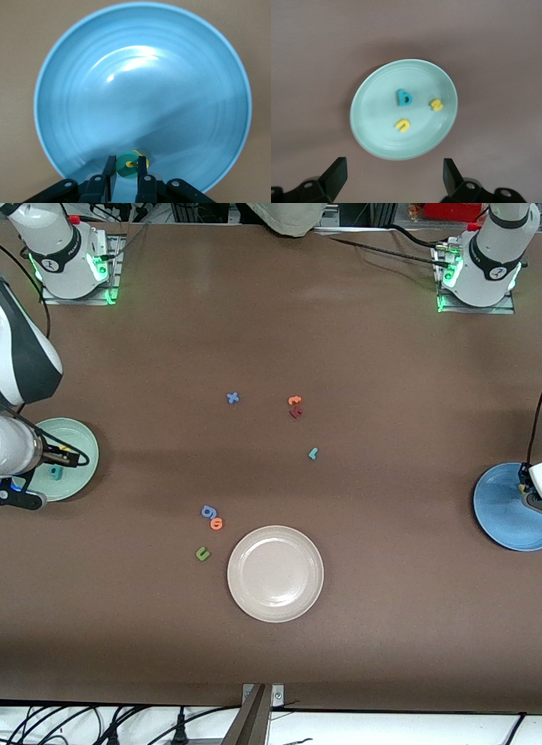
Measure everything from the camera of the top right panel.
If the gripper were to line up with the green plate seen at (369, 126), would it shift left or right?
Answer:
left
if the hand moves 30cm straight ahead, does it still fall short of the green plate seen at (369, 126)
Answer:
No.
